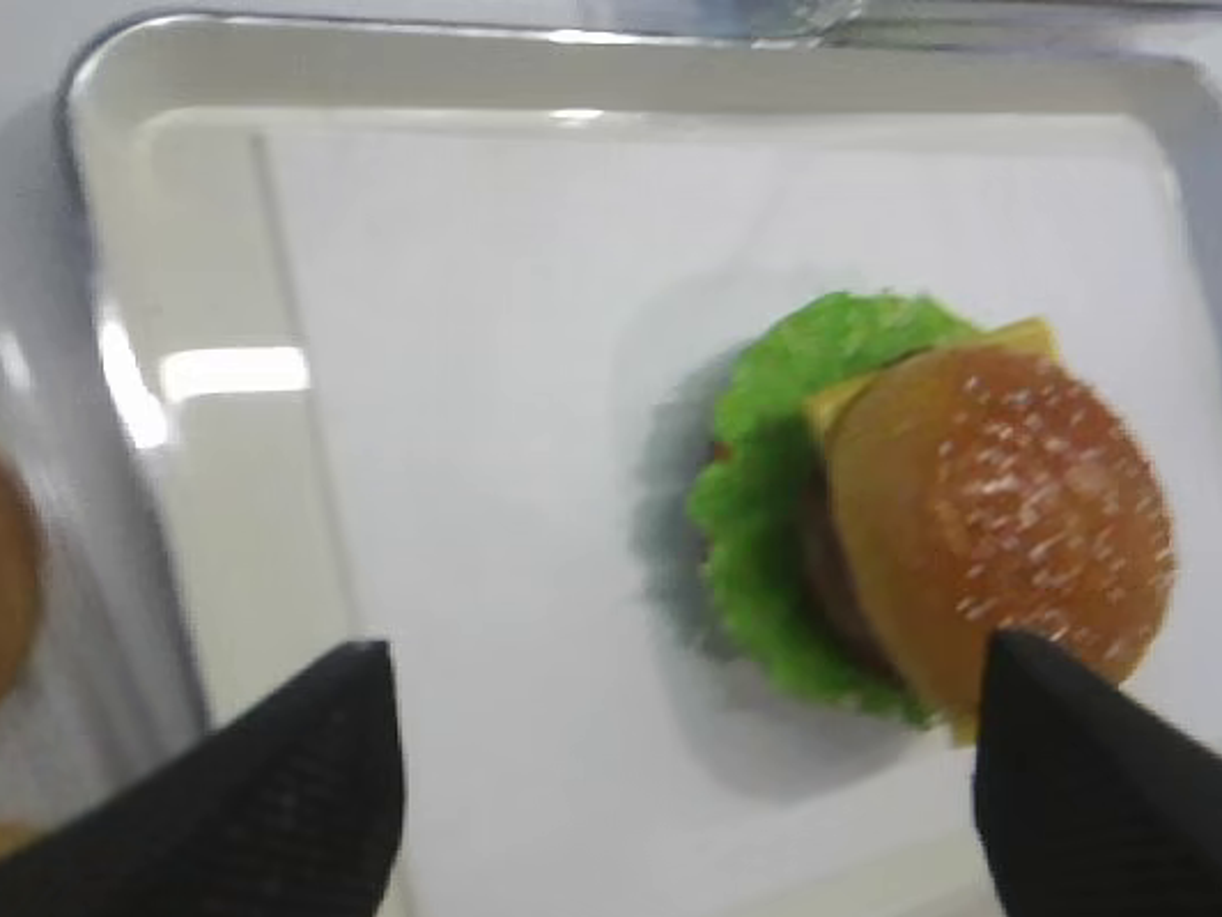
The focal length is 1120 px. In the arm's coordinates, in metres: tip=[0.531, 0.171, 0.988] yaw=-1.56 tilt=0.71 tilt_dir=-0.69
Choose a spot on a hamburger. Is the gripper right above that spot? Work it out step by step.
Hamburger: at (963, 532)
Where the gripper would land: (359, 713)
Error right in the image: about 0.106 m
Error up in the image: about 0.038 m
Image right, in the arm's axes = (cos(yaw), sin(yaw)) = (cos(-1.56), sin(-1.56)) = (0.011, -1.000)
Image up, in the arm's axes = (-sin(yaw), cos(yaw)) = (1.000, 0.011)
Move = error right * image right + error up * image up = 0.106 * (0.011, -1.000) + 0.038 * (1.000, 0.011) = (0.039, -0.106) m
Goal = tip + move = (0.531, 0.171) + (0.039, -0.106) = (0.570, 0.065) m
Length of the move = sqrt(0.039^2 + (-0.106)^2) = 0.113 m
Lined up (within 0.02 m)? 0.113 >= 0.02, so no
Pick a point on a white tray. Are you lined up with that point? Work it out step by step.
White tray: at (400, 458)
Where the gripper would land: (359, 713)
Error right in the image: about 0.008 m
Error up in the image: about 0.057 m
Image right, in the arm's axes = (cos(yaw), sin(yaw)) = (cos(-1.56), sin(-1.56)) = (0.011, -1.000)
Image up, in the arm's axes = (-sin(yaw), cos(yaw)) = (1.000, 0.011)
Move = error right * image right + error up * image up = 0.008 * (0.011, -1.000) + 0.057 * (1.000, 0.011) = (0.057, -0.007) m
Goal = tip + move = (0.531, 0.171) + (0.057, -0.007) = (0.588, 0.164) m
Length of the move = sqrt(0.057^2 + (-0.007)^2) = 0.057 m
Lined up (within 0.02 m)? 0.057 >= 0.02, so no
